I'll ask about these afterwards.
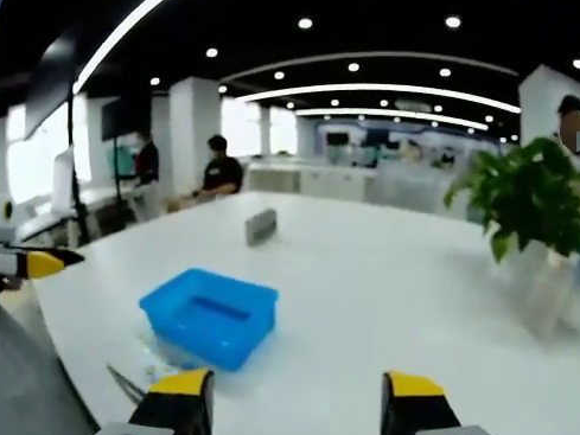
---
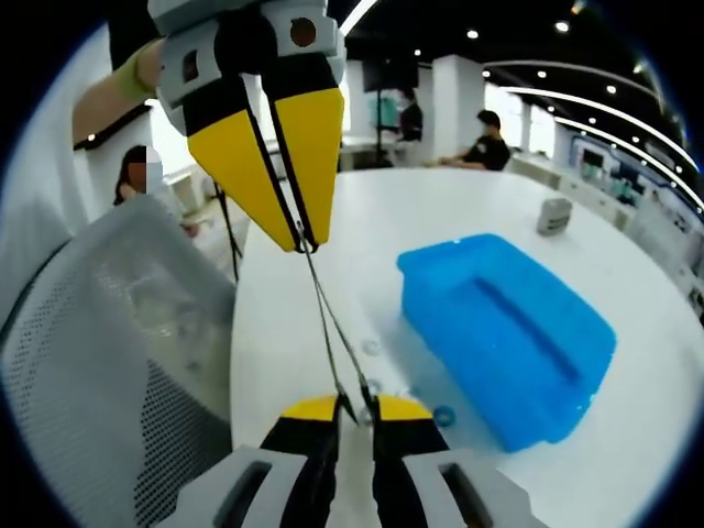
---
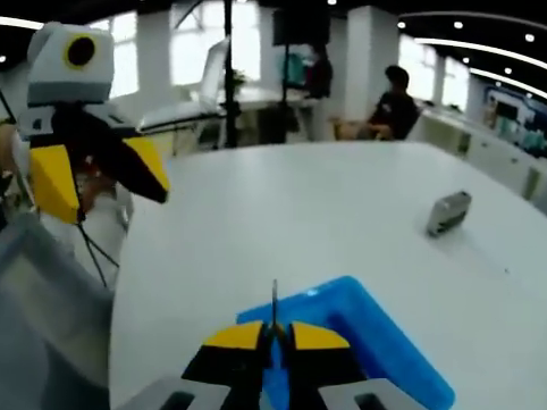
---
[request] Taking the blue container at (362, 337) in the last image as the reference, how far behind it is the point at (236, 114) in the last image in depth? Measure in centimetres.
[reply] 66 centimeters
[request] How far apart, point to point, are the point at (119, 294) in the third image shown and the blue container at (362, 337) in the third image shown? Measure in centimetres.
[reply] 29 centimeters
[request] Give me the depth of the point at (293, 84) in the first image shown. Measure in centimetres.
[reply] 494 centimeters
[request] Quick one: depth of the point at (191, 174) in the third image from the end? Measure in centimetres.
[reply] 385 centimeters
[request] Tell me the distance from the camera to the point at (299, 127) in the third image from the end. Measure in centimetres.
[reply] 599 centimeters
